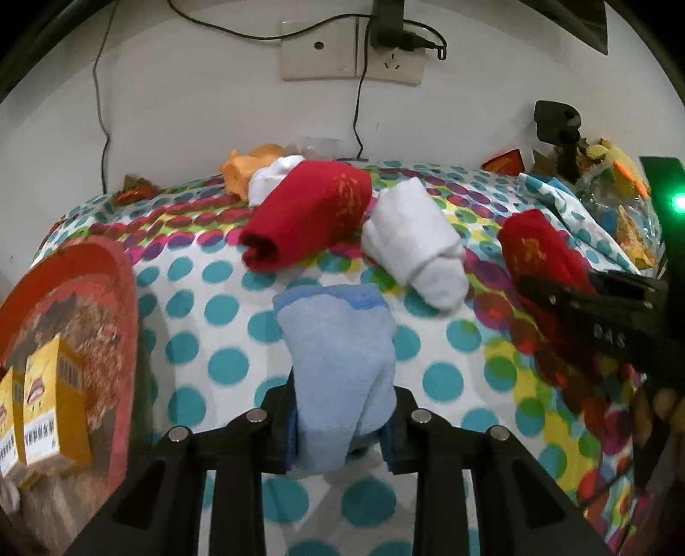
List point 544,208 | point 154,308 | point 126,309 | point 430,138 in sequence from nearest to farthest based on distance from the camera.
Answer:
1. point 126,309
2. point 154,308
3. point 544,208
4. point 430,138

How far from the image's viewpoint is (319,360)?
89 mm

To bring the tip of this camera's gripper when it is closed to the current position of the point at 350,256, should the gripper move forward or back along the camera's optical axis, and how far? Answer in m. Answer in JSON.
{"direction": "forward", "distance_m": 0.060}

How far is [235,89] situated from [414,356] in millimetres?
327

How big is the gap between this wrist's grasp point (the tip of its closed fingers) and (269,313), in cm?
5.4

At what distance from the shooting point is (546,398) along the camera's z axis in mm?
114

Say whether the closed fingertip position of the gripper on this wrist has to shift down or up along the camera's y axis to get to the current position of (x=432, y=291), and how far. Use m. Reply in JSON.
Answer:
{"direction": "up", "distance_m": 0.037}

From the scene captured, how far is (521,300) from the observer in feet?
0.537

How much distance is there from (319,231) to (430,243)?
2.56 inches

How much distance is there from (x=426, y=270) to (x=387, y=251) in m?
0.027

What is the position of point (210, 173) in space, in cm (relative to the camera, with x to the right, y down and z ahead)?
(-16.9, -16.3, 29.4)

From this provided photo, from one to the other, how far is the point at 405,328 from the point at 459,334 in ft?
0.114

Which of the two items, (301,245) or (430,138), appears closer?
(301,245)

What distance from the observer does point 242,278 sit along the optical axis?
17.4cm

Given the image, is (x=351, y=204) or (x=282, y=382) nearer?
(x=282, y=382)

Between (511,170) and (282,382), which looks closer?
(282,382)

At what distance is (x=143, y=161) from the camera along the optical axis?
25.0 centimetres

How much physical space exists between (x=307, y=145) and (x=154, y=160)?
0.703 ft

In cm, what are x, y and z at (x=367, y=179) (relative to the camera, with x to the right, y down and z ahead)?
(2.2, -8.7, 18.4)

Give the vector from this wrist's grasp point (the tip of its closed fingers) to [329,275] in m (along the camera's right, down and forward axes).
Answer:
(-0.005, -0.048, 0.047)

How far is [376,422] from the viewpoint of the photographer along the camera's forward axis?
7.5cm

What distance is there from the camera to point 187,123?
23.5 cm

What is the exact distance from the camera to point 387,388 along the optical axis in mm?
83

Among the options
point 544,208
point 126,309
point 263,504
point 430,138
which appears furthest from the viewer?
point 430,138

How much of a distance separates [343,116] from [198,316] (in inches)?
10.99

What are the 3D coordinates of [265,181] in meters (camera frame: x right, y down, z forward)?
(-0.058, -0.091, 0.191)

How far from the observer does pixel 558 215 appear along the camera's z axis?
24.8cm
